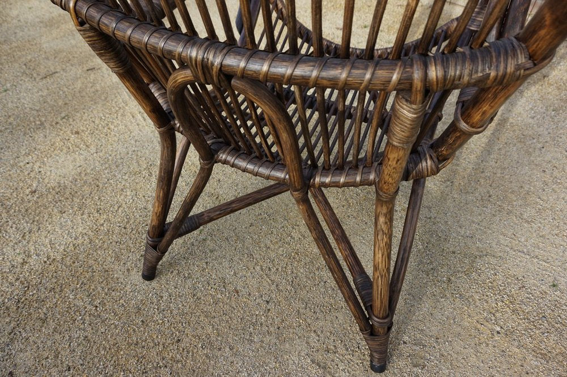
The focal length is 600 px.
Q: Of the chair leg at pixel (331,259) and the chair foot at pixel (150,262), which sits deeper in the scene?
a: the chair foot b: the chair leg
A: a: the chair foot
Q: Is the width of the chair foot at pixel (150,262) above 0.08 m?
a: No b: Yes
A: a: No
